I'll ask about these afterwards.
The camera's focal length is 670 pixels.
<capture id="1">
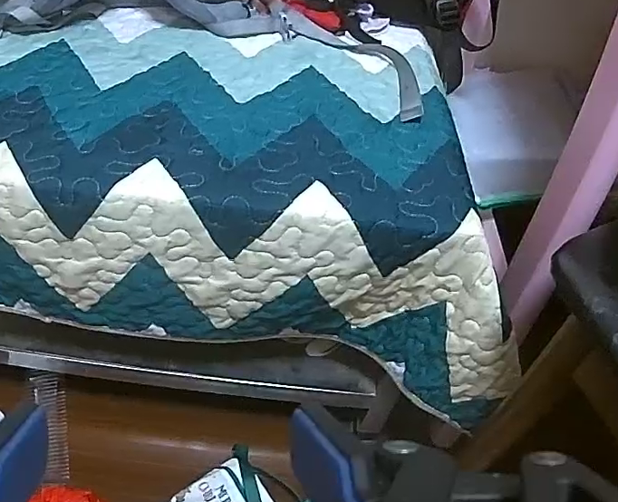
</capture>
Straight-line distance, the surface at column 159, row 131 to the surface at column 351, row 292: 239 mm.
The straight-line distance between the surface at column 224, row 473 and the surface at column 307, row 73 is 472 mm.
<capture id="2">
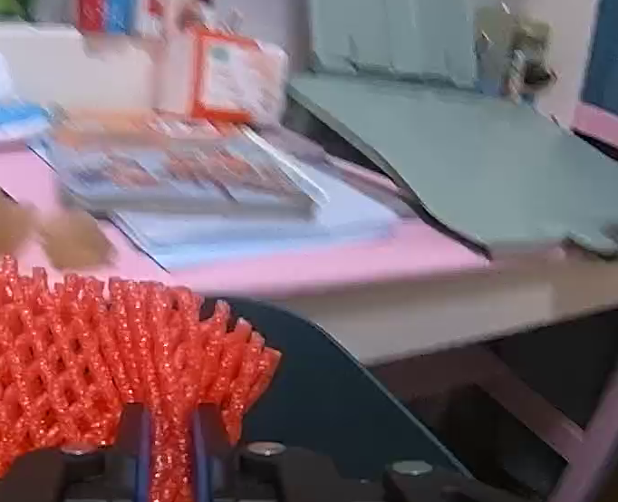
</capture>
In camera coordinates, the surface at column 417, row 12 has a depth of 942 mm.
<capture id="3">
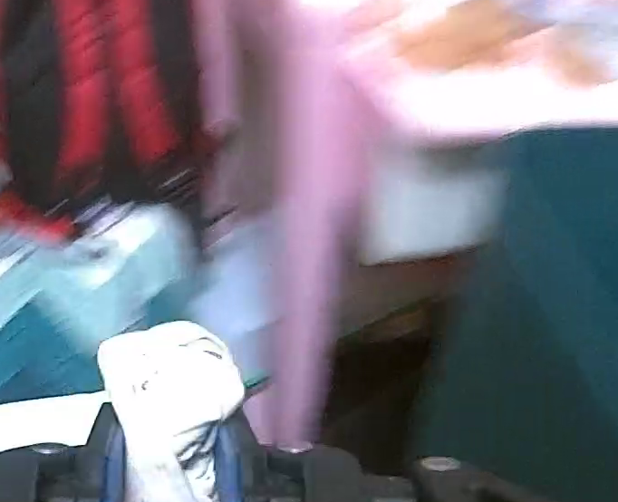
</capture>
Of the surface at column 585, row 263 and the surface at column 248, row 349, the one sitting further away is the surface at column 248, row 349.
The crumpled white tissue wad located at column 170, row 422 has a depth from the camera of 118 mm.
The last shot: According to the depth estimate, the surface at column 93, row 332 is 681 mm from the camera.
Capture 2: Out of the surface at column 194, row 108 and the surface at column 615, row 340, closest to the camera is the surface at column 194, row 108.
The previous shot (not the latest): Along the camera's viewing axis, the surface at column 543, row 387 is 1312 mm out.
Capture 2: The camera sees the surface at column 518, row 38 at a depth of 1145 mm.
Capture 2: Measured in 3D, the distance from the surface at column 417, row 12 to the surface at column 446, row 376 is 729 mm.
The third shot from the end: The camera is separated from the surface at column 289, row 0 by 810 mm.
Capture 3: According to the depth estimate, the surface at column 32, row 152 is 760 mm from the camera.
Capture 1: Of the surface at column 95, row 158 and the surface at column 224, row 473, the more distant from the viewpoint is the surface at column 224, row 473.
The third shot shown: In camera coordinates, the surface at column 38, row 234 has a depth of 779 mm.
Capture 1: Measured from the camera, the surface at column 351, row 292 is 649 mm away.
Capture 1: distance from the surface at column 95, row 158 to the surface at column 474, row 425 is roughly 487 mm
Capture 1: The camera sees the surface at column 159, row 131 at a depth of 631 mm.
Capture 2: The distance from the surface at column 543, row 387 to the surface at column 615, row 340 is 208 mm.
